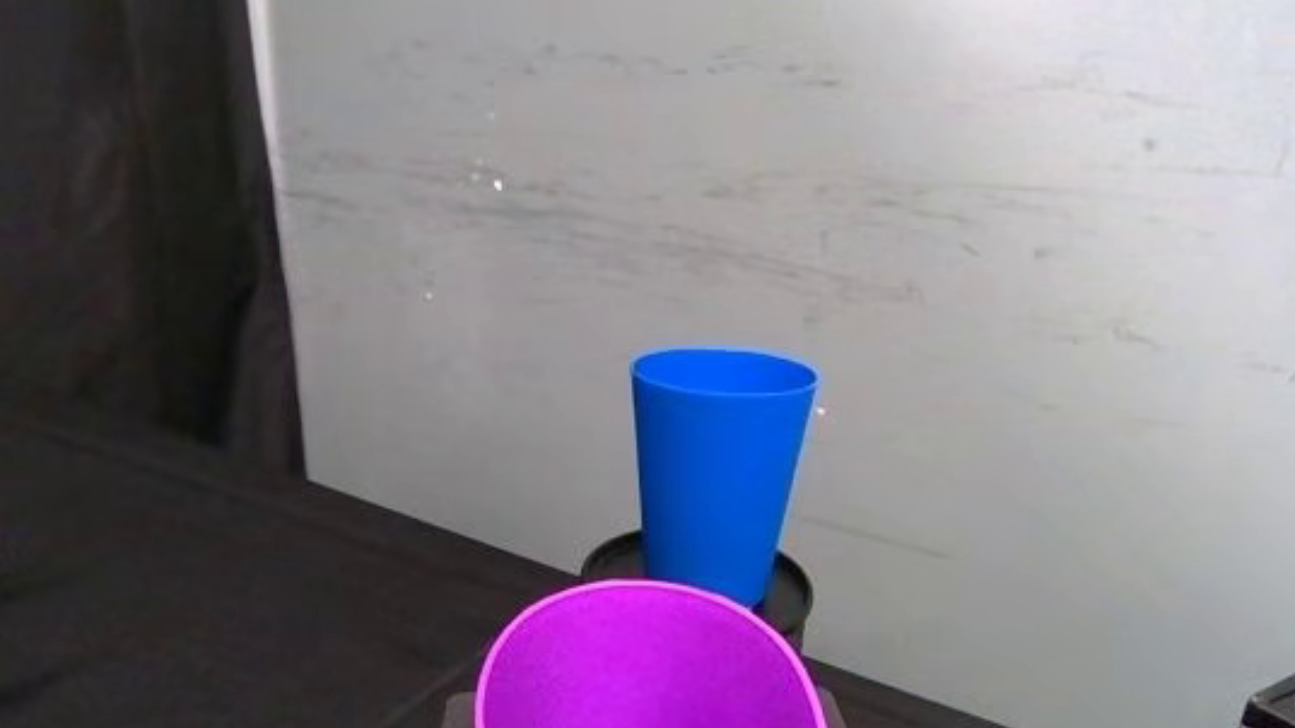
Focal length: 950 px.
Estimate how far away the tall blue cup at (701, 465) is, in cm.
31.5
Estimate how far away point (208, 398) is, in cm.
101.1
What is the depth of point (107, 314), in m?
0.899
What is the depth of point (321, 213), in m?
1.004
